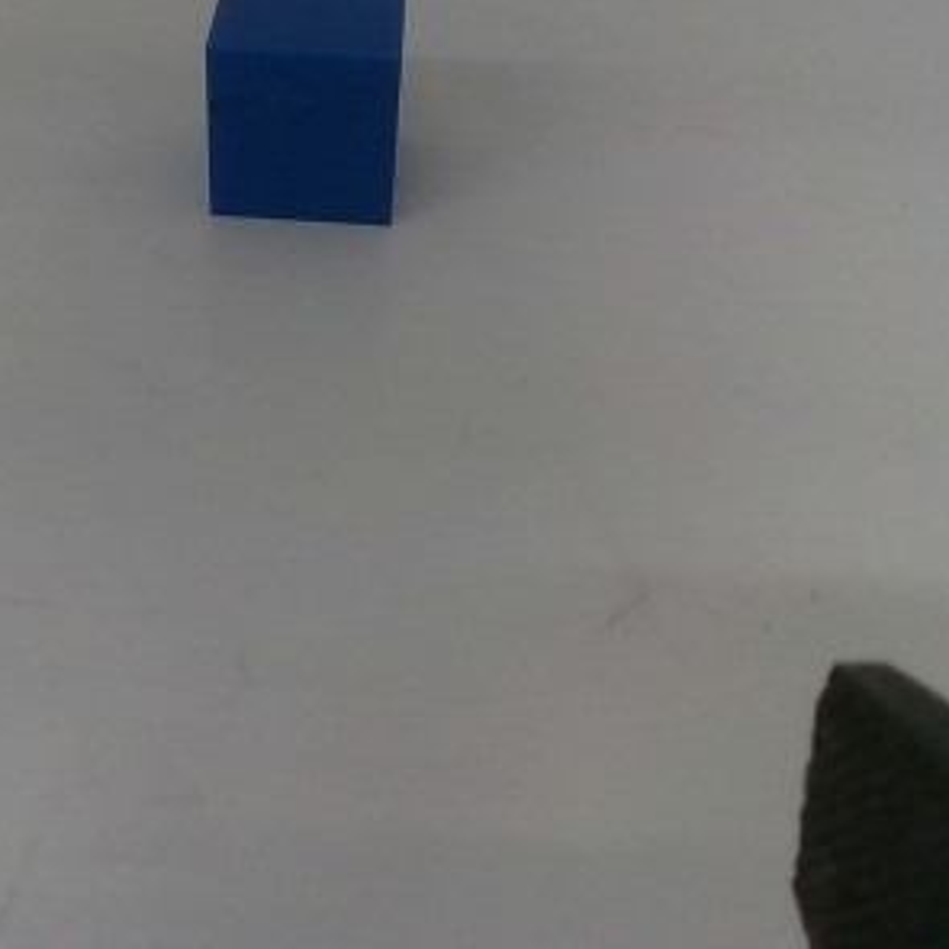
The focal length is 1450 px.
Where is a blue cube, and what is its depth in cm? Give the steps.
Location: (307, 30)
Edges: (208, 89), (397, 100)
Size in pixels = √((397 − 208)² + (100 − 89)²) = 189 px
Real size ≈ 5.0 cm
Distance = focal length × real size / size in pixels = 1450 × 5.0 / 189 = 38.4 cm
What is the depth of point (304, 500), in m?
0.327
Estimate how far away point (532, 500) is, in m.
0.329
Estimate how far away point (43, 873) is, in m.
0.252
